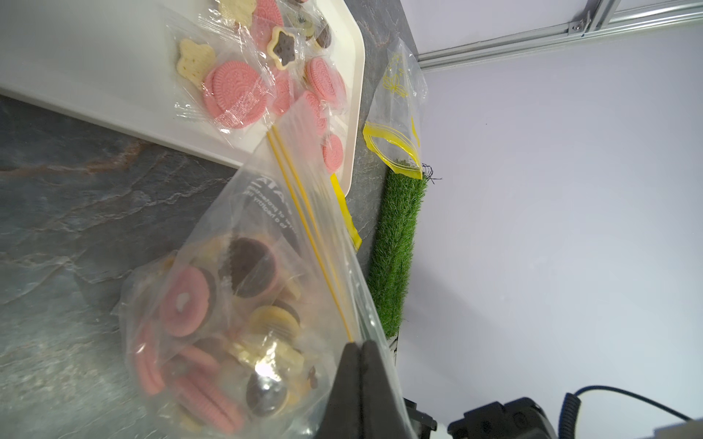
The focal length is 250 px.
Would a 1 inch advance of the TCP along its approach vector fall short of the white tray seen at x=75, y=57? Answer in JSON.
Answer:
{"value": true}
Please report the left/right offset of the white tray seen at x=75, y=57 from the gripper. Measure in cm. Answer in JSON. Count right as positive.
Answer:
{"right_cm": -14.4}
